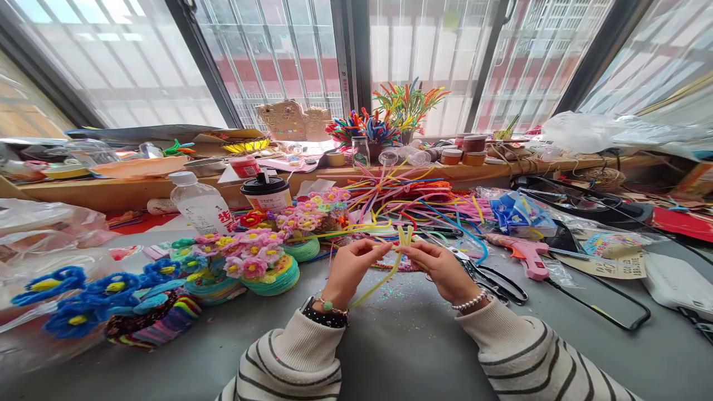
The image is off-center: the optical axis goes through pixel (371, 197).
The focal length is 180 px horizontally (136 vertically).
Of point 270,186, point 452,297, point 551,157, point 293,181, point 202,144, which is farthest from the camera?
point 202,144

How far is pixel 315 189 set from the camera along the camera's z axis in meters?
0.525

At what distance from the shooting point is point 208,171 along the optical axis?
0.536 metres

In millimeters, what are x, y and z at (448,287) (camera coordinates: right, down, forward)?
(94, 147, 216)

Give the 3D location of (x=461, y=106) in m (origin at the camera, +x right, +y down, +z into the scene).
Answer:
(0.530, -0.717, 1.043)

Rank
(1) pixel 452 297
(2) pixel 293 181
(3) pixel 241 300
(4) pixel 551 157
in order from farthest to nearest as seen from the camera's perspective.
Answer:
(4) pixel 551 157, (2) pixel 293 181, (3) pixel 241 300, (1) pixel 452 297

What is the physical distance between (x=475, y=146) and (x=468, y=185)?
0.259 meters

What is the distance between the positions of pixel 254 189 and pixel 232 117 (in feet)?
3.214

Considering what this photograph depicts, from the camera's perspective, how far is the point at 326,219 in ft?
1.269

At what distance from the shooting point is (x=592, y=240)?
37.6 cm

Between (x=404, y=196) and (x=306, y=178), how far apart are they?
30.5 cm

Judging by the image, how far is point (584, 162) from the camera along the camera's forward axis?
610 millimetres

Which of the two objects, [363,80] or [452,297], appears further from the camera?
[363,80]

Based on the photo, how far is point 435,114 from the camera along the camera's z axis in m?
1.080

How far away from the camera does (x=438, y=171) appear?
1.837 feet

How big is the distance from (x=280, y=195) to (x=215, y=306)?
9.92 inches

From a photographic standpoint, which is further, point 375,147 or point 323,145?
point 323,145

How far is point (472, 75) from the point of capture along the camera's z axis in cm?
95.2

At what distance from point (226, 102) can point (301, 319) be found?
1.288m

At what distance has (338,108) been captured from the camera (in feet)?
3.260

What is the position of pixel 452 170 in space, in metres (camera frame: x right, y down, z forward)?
(0.258, -0.117, 0.562)

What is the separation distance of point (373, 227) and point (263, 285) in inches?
9.33

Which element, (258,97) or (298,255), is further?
(258,97)
